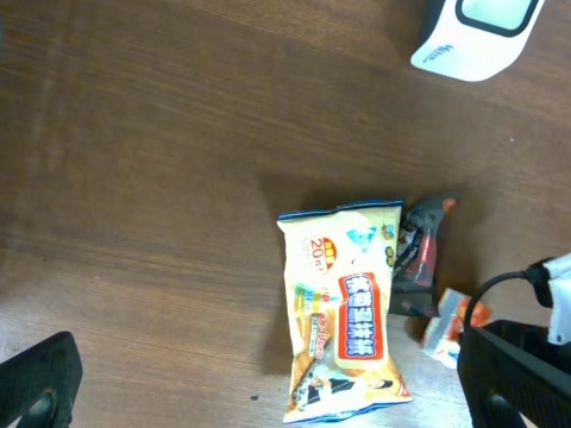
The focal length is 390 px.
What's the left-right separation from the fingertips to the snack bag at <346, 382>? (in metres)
Around 0.069 metres right.

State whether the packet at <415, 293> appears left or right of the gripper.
The packet at <415, 293>? right.

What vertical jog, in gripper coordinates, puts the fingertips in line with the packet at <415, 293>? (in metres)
Shift 0.178 metres down.

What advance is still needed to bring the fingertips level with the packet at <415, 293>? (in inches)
About 10.1 inches along the axis.

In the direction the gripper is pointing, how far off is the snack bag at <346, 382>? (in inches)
Roughly 7.2 inches ahead of the tips.

